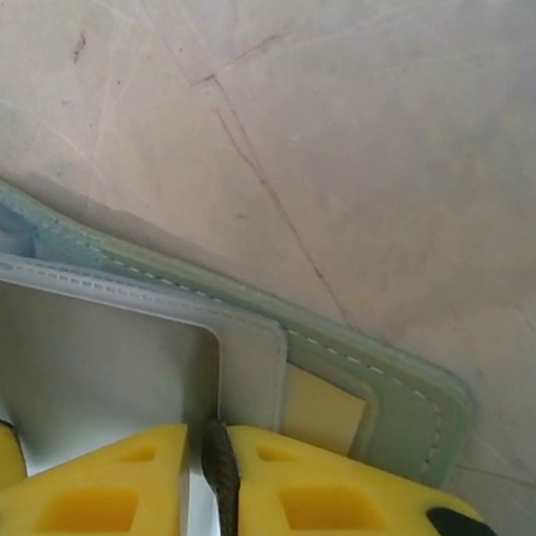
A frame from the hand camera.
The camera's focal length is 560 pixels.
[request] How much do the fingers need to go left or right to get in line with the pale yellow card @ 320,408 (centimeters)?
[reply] right: 1.6
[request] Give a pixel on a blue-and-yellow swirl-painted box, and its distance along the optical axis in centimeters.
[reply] Blue-and-yellow swirl-painted box not found
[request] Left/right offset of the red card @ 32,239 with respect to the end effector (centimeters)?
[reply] Not visible
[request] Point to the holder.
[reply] 385,389
